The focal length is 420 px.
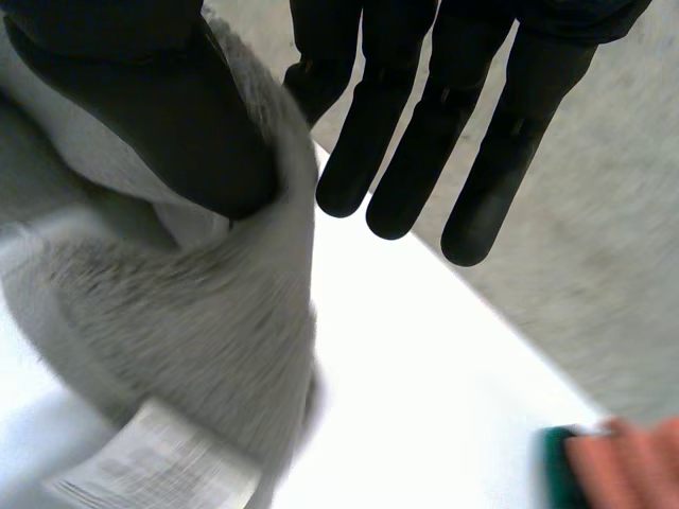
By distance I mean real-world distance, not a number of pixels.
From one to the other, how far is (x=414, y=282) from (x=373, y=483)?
302 mm

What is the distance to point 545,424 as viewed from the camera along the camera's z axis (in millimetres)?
468

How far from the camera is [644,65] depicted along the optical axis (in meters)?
0.527

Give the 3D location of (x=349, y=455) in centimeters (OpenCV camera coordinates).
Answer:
(0.9, 13.8, 28.1)

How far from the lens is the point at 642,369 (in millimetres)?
597

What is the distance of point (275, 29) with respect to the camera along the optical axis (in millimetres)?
745

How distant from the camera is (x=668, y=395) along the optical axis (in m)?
0.589

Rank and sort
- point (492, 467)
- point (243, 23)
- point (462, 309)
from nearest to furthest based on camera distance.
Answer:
point (492, 467)
point (462, 309)
point (243, 23)

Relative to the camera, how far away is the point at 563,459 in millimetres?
370

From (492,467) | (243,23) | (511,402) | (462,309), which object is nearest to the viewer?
(492,467)

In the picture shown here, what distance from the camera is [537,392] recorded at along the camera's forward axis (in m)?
0.522

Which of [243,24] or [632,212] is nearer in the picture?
[632,212]

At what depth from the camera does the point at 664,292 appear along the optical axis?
56.6 cm

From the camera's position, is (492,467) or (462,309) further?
(462,309)

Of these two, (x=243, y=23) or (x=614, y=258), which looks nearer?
(x=614, y=258)

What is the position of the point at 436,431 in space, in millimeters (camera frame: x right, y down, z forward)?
(84, 150, 346)

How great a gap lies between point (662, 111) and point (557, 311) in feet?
0.981

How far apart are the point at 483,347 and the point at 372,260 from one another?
0.175 m

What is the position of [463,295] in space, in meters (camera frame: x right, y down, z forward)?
(0.188, 0.065, 0.616)

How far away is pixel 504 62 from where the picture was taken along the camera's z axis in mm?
596

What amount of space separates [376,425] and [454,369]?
0.154 metres

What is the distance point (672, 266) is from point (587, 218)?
12.1 centimetres

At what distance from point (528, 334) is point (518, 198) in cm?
21.5
